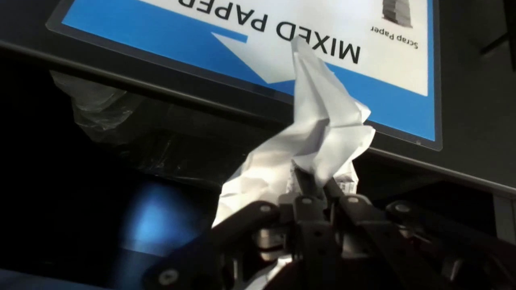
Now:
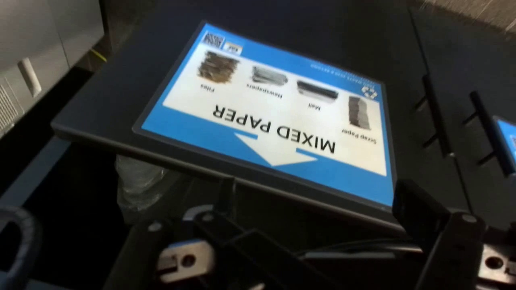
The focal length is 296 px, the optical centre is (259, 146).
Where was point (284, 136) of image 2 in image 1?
[286, 37]
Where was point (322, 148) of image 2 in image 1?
[341, 56]
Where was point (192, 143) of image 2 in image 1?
[145, 50]
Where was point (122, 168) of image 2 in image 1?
[60, 82]
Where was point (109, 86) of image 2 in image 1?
out of view
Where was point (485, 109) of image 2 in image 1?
out of view
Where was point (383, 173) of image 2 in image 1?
[424, 92]
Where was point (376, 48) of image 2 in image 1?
out of view
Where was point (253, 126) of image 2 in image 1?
[240, 22]
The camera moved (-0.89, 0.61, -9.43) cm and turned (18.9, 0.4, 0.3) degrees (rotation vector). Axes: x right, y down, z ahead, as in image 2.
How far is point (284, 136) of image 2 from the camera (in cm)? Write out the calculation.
Same point in image 1: (286, 37)
Lens distortion: small
Without the rotation = (286, 37) rotated by (-18.9, -0.4, -0.3) degrees = (282, 139)
Shift in y = 139 - 136 = 3 px, too small to triangulate
Depth ≈ 33.8 cm
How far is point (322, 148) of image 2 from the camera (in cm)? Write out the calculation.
Same point in image 1: (341, 56)
Lens distortion: small
Without the rotation = (341, 56) rotated by (-18.9, -0.4, -0.3) degrees = (335, 156)
Shift in x = 335 - 322 = 13 px
Pixels from centre = 335 - 259 = 76 px
Depth = (focal length * move right - pixels from centre * move ahead) / shift = (296 * (-0.89) - 76 * (-9.43)) / 13 = (-263.44 - (-716.68)) / 13 = 453.24 / 13 = 34.9 cm
